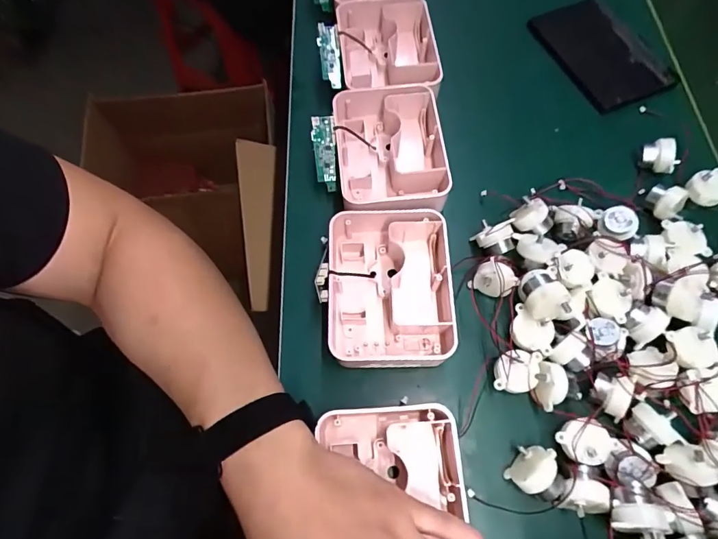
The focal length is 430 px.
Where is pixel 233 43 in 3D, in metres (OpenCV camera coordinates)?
(-0.298, -0.536, 1.026)

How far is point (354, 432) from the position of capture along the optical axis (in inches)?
13.25

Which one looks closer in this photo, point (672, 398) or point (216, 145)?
point (672, 398)

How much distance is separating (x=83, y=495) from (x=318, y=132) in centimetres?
37.4

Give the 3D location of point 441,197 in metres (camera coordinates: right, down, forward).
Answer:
(0.072, -0.062, 0.377)

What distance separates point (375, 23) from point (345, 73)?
85 mm

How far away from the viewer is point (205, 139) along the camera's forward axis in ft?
3.390

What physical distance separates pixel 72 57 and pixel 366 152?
53.31 inches

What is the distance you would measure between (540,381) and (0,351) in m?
0.412

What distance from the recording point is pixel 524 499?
31.9cm

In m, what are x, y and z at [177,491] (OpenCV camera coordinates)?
(-0.159, 0.195, 0.379)

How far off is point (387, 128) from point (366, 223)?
0.114 metres

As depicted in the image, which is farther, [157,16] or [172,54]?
[172,54]

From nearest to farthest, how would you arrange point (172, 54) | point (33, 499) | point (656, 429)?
point (656, 429)
point (33, 499)
point (172, 54)

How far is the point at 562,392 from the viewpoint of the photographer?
32.7 centimetres

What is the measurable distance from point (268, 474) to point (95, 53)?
1.497 metres

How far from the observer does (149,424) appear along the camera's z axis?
1.241 ft

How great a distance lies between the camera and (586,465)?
0.307 meters

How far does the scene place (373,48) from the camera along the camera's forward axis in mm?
491

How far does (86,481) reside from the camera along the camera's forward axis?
362mm

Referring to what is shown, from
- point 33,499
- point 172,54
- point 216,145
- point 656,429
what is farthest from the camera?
point 172,54

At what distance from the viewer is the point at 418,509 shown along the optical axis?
0.268 m

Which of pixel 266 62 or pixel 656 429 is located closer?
pixel 656 429
